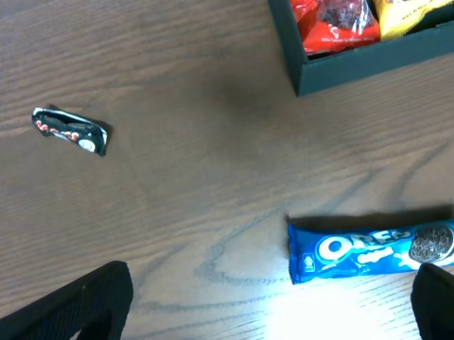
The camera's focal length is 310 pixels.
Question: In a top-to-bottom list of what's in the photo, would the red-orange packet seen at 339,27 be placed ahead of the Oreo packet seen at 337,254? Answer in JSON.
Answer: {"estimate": "yes"}

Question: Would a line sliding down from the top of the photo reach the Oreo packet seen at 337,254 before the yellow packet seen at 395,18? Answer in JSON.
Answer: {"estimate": "no"}

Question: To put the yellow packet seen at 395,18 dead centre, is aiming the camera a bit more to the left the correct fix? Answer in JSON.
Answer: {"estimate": "no"}

